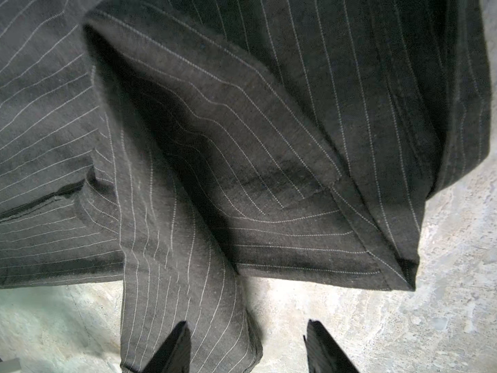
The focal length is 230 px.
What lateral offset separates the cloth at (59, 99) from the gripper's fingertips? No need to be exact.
147 millimeters left
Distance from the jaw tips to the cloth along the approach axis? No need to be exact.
~139 millimeters
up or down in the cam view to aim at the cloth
up
